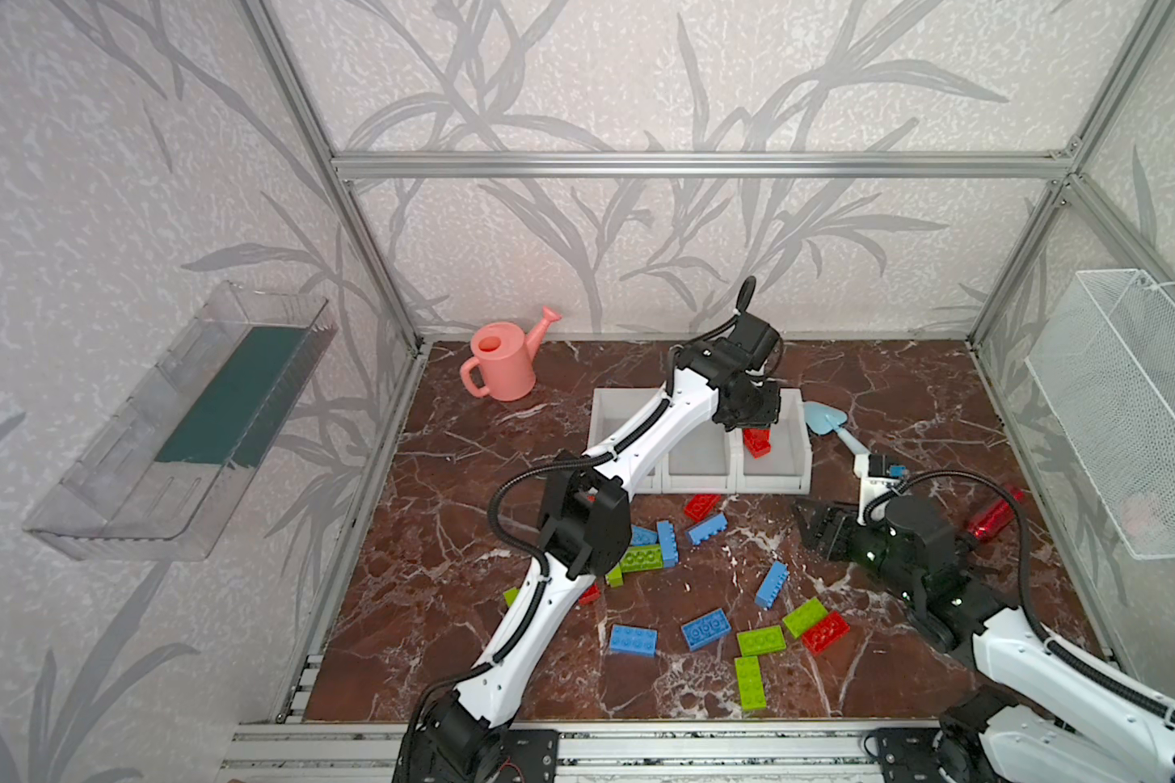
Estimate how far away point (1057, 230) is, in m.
1.032
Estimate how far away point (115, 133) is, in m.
0.611
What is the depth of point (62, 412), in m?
0.561
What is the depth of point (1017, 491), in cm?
97.1
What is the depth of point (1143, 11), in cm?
80.6
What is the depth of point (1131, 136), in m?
0.870
